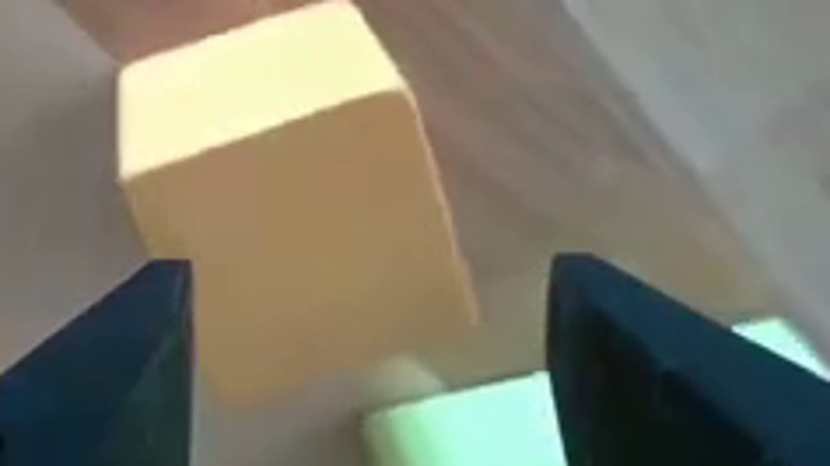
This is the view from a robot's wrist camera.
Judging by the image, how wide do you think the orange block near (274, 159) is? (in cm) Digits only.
2.9
